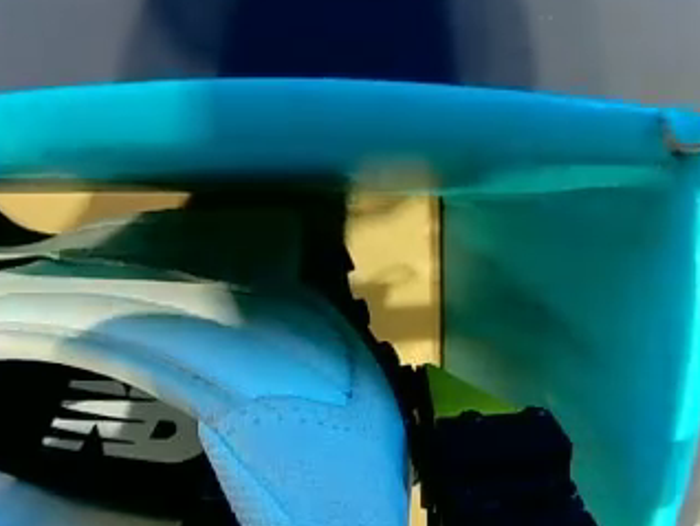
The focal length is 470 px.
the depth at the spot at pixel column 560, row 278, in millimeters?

About 106 mm.

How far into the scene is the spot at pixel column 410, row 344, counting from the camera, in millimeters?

Around 200 mm.

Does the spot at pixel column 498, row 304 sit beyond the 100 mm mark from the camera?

yes

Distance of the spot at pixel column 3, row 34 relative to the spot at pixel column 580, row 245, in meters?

approx 0.254 m

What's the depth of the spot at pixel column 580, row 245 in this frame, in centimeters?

Around 9.6 cm.

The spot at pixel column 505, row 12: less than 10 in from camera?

yes

